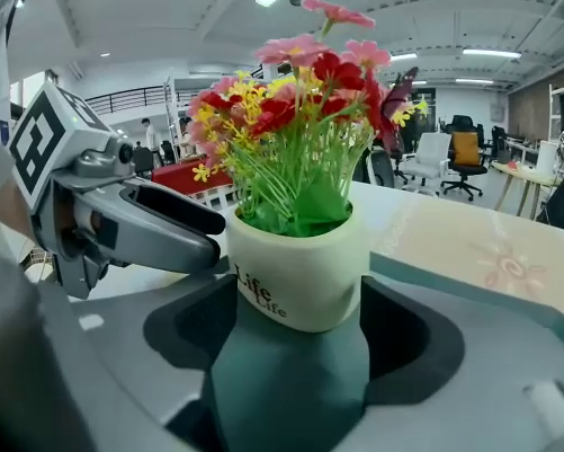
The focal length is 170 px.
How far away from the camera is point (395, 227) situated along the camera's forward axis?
0.707 feet

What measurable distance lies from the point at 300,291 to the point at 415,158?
108.72 inches

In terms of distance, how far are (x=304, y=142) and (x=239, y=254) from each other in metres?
0.087

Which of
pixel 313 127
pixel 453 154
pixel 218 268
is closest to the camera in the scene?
pixel 313 127

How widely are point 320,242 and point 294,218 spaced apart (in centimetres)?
2.2

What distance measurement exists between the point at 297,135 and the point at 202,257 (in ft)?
0.297

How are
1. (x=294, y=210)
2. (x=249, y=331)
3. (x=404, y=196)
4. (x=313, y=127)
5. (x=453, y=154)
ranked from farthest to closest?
(x=453, y=154) → (x=404, y=196) → (x=249, y=331) → (x=294, y=210) → (x=313, y=127)

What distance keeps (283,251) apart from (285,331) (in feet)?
0.243

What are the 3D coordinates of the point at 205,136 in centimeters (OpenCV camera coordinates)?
(-5.7, -6.2, 10.8)

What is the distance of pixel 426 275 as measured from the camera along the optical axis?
13.0cm

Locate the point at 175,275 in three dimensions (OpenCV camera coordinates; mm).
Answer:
(-131, 64, 196)

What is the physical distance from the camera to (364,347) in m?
0.101

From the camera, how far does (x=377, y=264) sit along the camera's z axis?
16.3 centimetres

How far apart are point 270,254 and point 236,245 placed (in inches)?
1.30

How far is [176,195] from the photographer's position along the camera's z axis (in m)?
0.161

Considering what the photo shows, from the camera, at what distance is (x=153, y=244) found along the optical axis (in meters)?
0.087

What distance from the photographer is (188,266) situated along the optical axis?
0.100 metres

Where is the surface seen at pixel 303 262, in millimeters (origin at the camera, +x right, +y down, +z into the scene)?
(12, 20, 96)

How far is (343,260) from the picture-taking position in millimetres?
99

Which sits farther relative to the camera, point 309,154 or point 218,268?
point 218,268

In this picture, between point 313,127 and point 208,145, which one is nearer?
point 313,127

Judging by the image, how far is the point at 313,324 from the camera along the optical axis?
0.116 metres

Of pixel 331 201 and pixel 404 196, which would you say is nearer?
pixel 331 201
